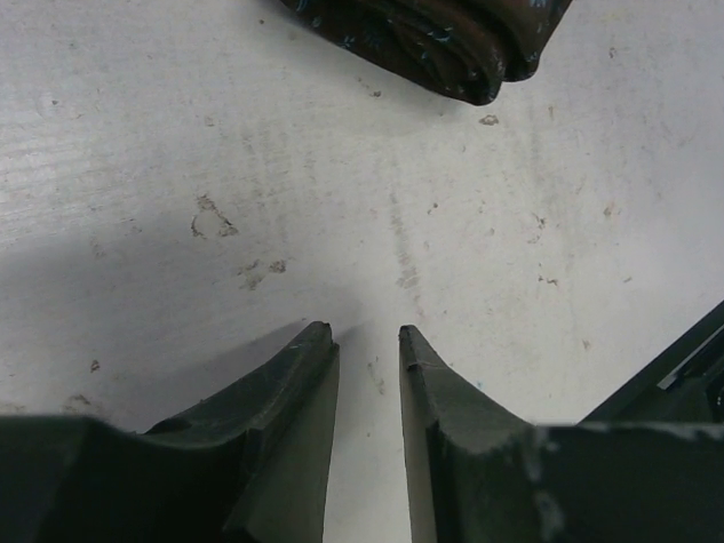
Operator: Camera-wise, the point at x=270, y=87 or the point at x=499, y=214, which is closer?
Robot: the point at x=270, y=87
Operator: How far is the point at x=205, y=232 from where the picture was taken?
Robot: 14.3cm
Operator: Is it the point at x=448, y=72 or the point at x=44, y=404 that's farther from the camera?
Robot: the point at x=448, y=72
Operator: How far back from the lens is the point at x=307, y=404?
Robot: 10.2cm
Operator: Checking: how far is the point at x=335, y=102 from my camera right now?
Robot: 16.4cm
